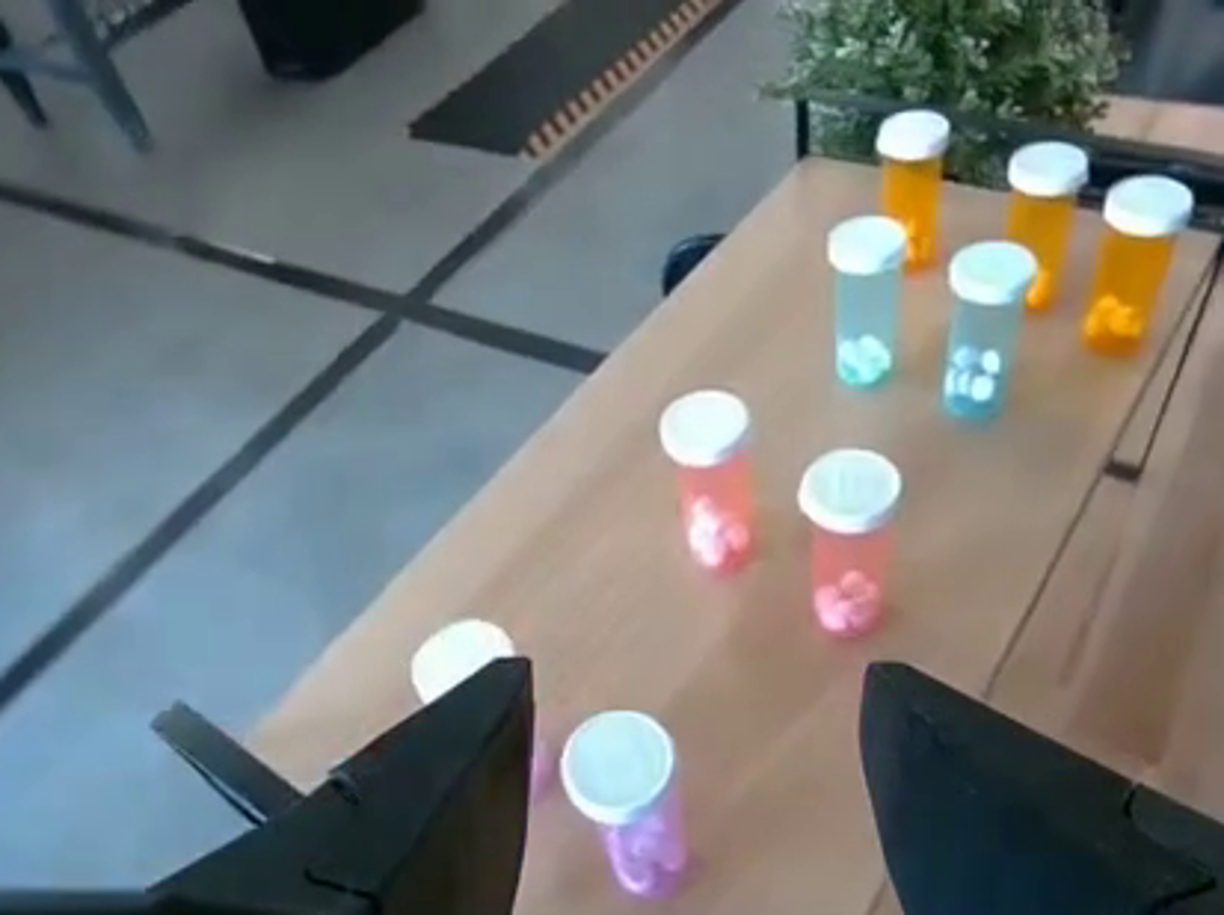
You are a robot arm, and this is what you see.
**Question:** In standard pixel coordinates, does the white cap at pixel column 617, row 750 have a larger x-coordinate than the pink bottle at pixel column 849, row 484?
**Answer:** no

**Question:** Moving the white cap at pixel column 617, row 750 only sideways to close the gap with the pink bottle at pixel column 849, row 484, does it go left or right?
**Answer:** right

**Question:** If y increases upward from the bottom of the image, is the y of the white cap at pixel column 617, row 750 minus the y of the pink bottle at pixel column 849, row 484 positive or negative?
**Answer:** negative

